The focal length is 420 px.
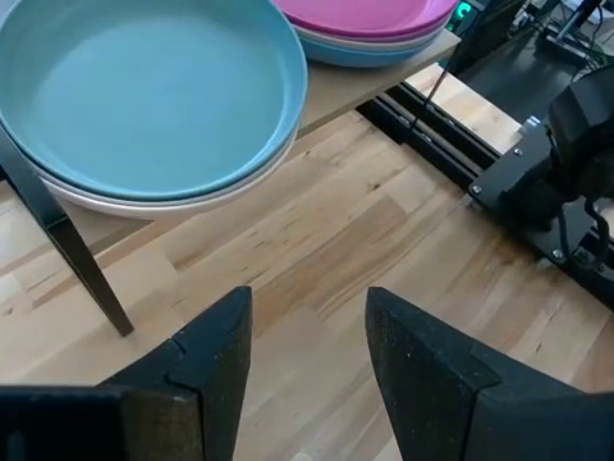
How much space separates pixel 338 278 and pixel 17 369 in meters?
0.28

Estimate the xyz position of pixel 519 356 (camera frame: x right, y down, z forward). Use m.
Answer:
(0.207, 0.123, 0.416)

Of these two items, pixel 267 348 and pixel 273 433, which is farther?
pixel 267 348

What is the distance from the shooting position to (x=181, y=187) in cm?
23.2

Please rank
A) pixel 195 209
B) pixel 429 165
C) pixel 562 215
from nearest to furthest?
pixel 195 209
pixel 562 215
pixel 429 165

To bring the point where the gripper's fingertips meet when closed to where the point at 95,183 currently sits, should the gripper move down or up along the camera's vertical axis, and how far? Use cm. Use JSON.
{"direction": "up", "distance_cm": 4.4}

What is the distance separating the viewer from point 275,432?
0.32 m

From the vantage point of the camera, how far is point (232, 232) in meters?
0.41

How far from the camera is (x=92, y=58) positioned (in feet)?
0.84

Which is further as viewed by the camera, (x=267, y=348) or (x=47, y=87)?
(x=267, y=348)

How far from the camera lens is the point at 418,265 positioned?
17.60 inches

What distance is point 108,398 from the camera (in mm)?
34

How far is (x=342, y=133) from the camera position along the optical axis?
1.750ft

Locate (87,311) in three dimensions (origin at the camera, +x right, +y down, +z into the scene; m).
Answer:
(-0.185, 0.069, 0.335)

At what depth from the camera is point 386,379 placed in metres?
0.09

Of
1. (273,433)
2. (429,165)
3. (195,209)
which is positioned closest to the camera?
(195,209)

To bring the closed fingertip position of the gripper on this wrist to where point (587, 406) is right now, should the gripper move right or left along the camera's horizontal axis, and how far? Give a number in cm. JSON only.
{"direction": "right", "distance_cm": 2.6}

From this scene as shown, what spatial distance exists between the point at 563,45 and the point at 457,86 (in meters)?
2.28

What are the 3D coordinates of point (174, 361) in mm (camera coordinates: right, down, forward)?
(-21, 21, 65)

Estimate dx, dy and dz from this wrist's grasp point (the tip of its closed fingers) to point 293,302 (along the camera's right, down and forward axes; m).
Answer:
(-0.015, 0.047, 0.278)

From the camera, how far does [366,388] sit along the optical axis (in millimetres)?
360

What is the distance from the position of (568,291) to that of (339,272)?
267 mm

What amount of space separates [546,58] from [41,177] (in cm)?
274.6

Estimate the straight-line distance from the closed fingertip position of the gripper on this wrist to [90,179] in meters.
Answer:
0.16

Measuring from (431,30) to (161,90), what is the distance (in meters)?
0.21

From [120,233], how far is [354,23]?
234 millimetres

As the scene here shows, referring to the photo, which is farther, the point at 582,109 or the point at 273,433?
the point at 582,109
